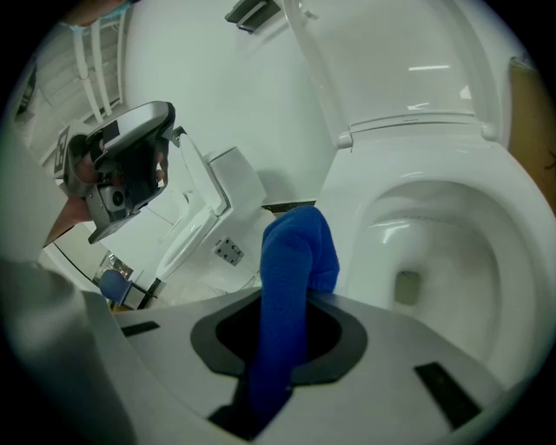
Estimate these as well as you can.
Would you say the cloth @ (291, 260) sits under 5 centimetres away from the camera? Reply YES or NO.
NO.
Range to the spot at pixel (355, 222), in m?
0.146 metres or so.
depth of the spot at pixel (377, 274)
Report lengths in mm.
The depth is 255 millimetres.
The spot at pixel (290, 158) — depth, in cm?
Roughly 65.9 centimetres from the viewpoint.
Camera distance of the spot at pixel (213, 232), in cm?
Somewhere near 53.5 centimetres.
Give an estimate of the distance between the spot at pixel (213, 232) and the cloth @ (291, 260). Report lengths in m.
The distance is about 0.544 metres.
